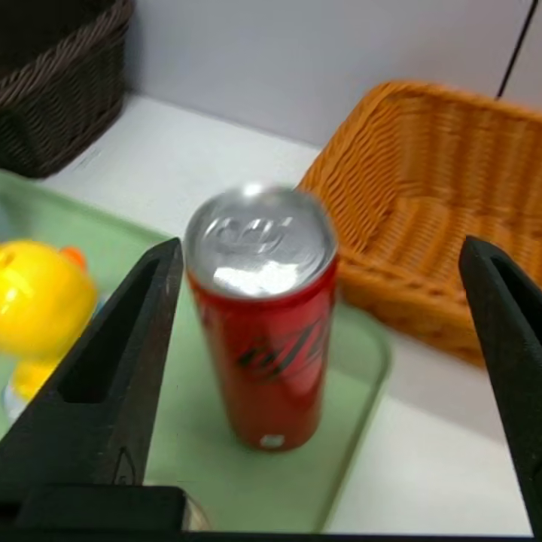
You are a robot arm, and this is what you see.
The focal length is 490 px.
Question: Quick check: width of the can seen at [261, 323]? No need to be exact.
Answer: 5 cm.

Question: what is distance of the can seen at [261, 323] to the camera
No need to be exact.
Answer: 17 cm.

